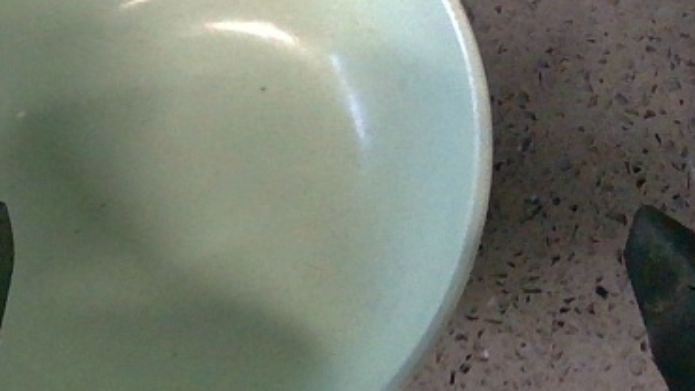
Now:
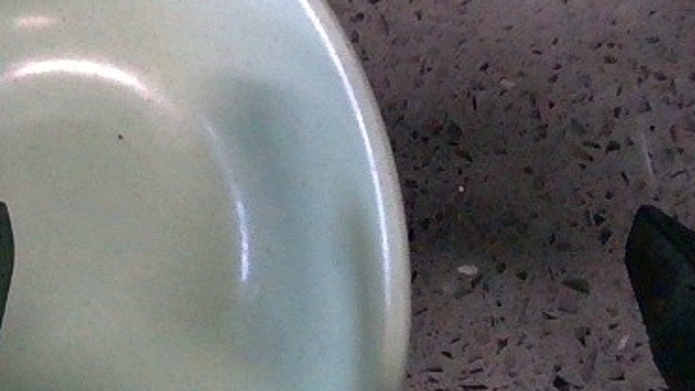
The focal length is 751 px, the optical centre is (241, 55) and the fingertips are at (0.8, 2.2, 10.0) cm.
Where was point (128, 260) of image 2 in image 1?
[265, 181]
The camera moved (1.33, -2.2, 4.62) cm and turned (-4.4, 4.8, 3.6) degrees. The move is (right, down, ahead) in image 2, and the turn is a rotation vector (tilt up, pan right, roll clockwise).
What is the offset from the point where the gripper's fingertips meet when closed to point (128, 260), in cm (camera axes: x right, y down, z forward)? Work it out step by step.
In image 1: (265, 181)
Lens distortion: small
Without the rotation = (265, 181) rotated by (4.4, -4.8, -3.6) degrees = (208, 123)
Shift in y = 123 − 260 = -137 px
Pixels from centre = 123 − 55 = 68 px
Depth = (focal length × move down − pixels from centre × move ahead) ÷ shift = (751 × (-2.2) − 68 × 4.62) ÷ (-137) = (-1652.2 − 314.16) ÷ (-137) = -1966.36 ÷ (-137) = 14.4 cm
Right of the camera = (x − centre x) × depth ÷ focal length = (128 − 241) × 14.4 ÷ 751 = -2.2 cm
Down from the camera = (y − centre y) × depth ÷ focal length = (260 − 55) × 14.4 ÷ 751 = 3.9 cm
From the fingertips = (right, down, depth) − fingertips = (-2.2, 3.9, 14.4) − (0.8, 2.2, 10.0) = (-3.0, 1.7, 4.4) cm
Between the fingers? no
